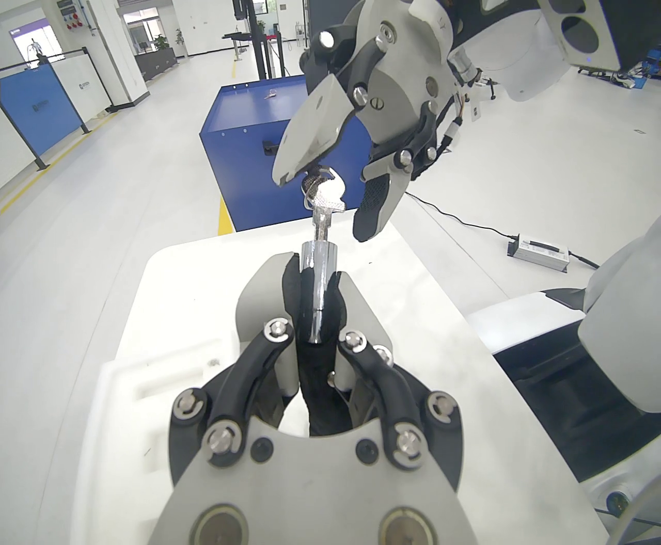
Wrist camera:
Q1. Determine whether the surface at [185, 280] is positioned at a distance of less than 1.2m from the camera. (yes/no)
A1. yes

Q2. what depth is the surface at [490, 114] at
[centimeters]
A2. 280.8cm

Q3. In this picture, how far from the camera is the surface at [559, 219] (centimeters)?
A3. 150.9cm

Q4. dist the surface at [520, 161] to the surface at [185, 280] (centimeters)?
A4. 271.8cm

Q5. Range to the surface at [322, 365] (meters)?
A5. 0.113m

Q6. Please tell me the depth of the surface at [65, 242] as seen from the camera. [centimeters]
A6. 172.6cm

